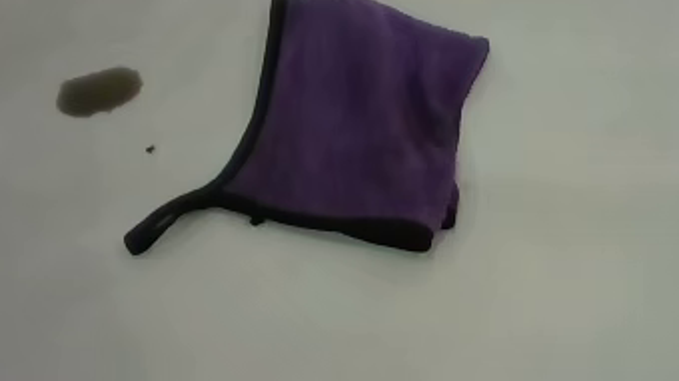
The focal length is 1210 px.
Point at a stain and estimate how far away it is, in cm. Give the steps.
Pixel: (98, 92)
Endpoints: (56, 104), (143, 81)
Span in the image = √((143 - 56)² + (104 - 81)²) = 90 px
Real span ≈ 4.3 cm
Depth = focal length · real span / span in the image = 1210 · 4.3 / 90 = 57.8 cm
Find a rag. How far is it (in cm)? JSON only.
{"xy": [360, 118], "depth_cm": 56.6}
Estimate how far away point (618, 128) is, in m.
0.569
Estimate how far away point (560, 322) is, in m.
0.520
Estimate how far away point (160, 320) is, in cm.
52.9
